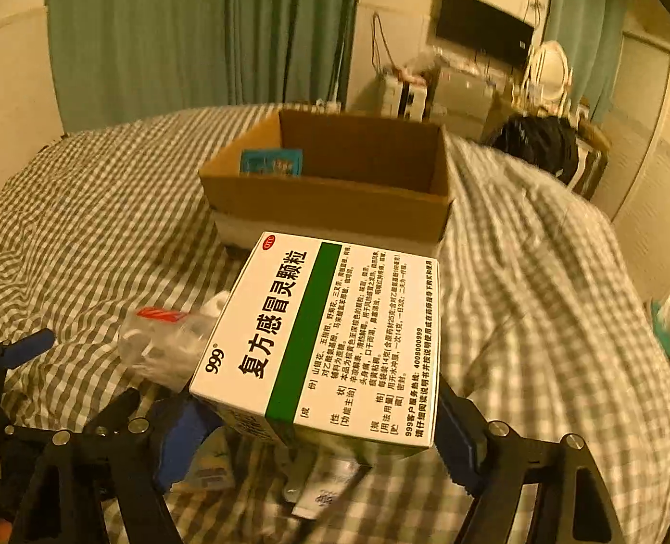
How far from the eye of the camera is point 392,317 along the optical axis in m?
0.10

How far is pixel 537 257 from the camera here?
30.7 centimetres

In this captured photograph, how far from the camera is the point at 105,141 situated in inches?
20.60

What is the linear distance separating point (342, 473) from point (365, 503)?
31mm

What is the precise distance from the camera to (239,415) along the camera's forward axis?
0.257 ft

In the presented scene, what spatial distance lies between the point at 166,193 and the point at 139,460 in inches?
17.39

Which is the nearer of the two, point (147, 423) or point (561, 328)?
point (147, 423)

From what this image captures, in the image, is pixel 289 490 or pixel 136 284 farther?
pixel 136 284

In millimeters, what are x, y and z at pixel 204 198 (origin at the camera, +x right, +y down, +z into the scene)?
(-187, -109, 389)

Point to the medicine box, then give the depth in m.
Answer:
(319, 343), 0.088 m

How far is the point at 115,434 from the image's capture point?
58 mm

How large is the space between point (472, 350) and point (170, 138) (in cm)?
64.0

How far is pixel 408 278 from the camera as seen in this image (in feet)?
0.34

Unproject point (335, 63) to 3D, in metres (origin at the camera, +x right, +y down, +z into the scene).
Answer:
(0.026, -1.582, 1.841)

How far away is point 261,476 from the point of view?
16.9 centimetres

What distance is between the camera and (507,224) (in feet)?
1.23

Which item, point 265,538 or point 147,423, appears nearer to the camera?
point 147,423

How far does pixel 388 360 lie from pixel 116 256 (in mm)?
375
